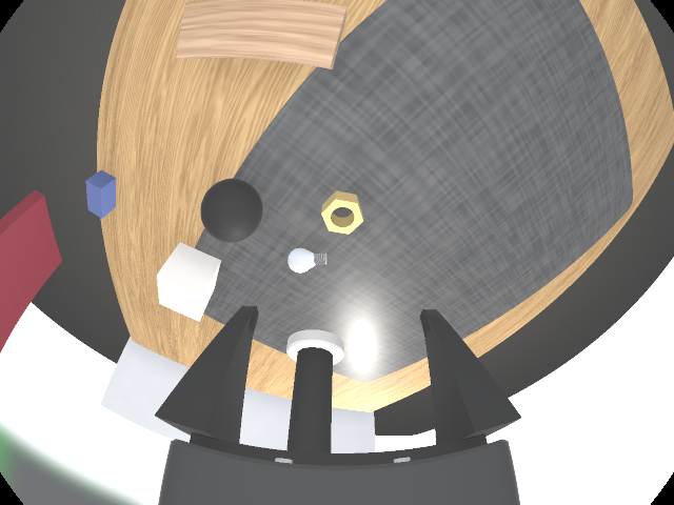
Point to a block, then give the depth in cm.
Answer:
(262,31), 10.5 cm

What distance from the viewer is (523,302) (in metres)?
0.318

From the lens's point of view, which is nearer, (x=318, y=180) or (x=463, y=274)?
(x=318, y=180)

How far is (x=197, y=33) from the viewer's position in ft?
0.327

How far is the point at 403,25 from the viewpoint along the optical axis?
0.124 m

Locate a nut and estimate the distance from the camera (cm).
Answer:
(338, 221), 22.5 cm

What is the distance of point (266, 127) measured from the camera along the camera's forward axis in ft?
0.587

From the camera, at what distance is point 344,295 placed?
0.985ft

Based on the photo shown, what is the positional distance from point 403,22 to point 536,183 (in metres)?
0.200

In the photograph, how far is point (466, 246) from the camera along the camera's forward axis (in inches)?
9.86

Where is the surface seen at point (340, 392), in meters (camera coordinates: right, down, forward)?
(0.009, 0.332, 0.528)

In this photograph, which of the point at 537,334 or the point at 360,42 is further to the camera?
the point at 537,334

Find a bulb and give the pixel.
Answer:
(304, 260)

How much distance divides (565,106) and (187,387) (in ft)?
1.126

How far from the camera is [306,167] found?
202 millimetres

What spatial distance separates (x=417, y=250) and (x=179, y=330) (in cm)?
42.2

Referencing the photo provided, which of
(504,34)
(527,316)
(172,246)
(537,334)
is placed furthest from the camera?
(537,334)

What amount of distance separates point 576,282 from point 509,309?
6.165ft

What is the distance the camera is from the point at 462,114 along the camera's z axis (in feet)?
0.541

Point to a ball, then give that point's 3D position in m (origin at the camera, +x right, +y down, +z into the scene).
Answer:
[232,210], at (-0.077, -0.031, 0.173)

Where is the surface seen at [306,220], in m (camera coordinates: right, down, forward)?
(-0.028, -0.030, 0.235)
